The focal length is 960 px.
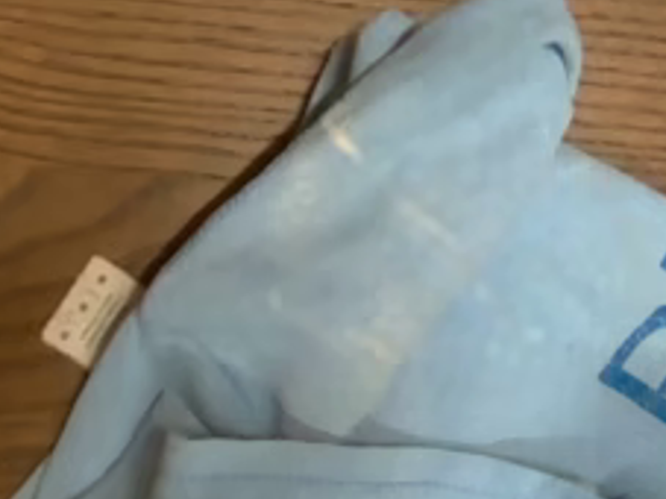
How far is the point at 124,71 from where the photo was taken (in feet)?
0.810

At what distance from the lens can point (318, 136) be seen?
0.230 metres

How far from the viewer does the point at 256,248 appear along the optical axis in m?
0.233

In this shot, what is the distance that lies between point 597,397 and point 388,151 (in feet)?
0.292

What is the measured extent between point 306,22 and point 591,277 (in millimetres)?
98

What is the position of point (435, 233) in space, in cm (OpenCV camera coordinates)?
(2.3, -0.3, 23.5)

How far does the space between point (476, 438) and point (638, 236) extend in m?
0.065

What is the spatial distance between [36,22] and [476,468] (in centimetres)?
16.2

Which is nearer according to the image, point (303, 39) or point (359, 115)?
point (359, 115)

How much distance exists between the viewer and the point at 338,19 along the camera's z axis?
10.04 inches

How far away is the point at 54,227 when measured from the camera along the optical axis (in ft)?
0.798

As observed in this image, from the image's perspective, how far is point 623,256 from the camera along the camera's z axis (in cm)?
25.5

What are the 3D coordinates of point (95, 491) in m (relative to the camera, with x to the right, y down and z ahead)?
(-0.062, 0.063, 0.239)

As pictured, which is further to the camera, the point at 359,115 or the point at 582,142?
the point at 582,142

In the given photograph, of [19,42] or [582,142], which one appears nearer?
[19,42]

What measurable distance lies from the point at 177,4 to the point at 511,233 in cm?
10.3

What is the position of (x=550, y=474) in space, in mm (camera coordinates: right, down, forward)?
(56, 59, 255)

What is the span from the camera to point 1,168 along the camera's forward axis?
0.242 m

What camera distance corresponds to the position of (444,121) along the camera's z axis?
0.752 ft

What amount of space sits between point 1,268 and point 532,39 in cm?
14.2

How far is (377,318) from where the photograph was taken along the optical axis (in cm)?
23.9
